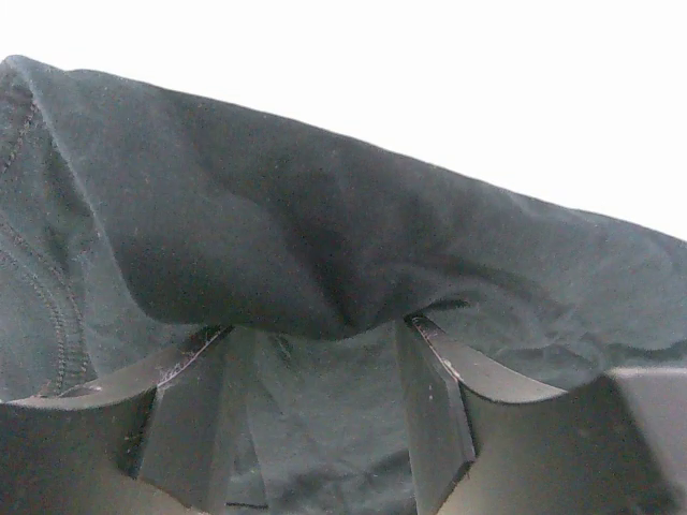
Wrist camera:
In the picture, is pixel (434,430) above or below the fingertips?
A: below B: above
A
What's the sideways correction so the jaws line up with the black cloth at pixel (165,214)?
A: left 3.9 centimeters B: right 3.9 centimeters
A
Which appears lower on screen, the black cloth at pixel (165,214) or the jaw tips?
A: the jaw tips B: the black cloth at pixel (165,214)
A
